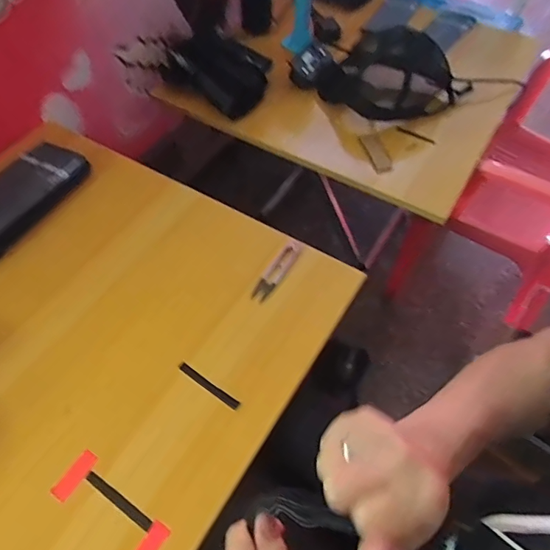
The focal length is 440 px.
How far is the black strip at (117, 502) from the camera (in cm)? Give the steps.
Opposite edges: (88, 473), (150, 528)
Physical span ≈ 8.0 cm
Span in the image = sqrt((150 - 88)^2 + (528 - 473)^2) = 83 px
Depth = focal length * physical span / span in the image = 440 * 8.0 / 83 = 42.4 cm
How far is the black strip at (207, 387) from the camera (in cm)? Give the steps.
Opposite edges: (179, 365), (238, 407)
Physical span ≈ 8.2 cm
Span in the image = sqrt((238 - 179)^2 + (407 - 365)^2) = 72 px
Depth = focal length * physical span / span in the image = 440 * 8.2 / 72 = 50.1 cm
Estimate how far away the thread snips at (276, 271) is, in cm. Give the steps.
Opposite edges: (299, 243), (255, 299)
Physical span ≈ 9.2 cm
Span in the image = sqrt((299 - 255)^2 + (299 - 243)^2) = 71 px
Depth = focal length * physical span / span in the image = 440 * 9.2 / 71 = 57.0 cm
